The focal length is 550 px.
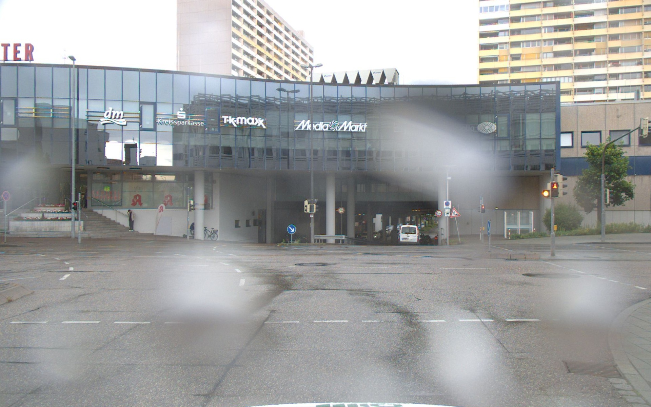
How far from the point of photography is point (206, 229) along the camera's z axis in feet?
156

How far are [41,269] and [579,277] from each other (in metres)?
15.2

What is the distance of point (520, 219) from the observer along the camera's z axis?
48150 millimetres

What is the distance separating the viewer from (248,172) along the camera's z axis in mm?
53774

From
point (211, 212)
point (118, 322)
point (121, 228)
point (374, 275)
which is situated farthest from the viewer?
point (211, 212)

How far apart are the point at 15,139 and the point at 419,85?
30576 mm

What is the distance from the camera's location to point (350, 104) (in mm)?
45906

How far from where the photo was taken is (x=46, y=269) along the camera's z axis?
16.8 meters

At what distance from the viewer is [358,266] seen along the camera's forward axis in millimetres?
17037

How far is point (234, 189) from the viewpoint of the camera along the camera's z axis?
5077 cm

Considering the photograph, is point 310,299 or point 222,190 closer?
point 310,299

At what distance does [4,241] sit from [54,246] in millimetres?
3759

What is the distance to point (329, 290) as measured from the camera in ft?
37.3

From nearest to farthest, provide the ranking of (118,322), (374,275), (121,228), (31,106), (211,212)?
1. (118,322)
2. (374,275)
3. (31,106)
4. (121,228)
5. (211,212)

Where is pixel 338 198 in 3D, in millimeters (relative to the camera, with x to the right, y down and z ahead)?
(792, -164, 57204)

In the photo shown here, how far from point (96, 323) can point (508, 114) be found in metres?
42.8

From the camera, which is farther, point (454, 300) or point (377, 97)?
point (377, 97)

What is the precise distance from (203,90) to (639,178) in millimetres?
39017

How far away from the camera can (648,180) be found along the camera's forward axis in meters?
49.4

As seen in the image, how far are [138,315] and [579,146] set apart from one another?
50.4m

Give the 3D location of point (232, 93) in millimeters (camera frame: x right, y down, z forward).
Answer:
(-7803, -8060, 43267)

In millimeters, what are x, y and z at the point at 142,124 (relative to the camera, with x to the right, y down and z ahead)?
(-14068, -5403, 40989)

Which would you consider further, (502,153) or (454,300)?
(502,153)
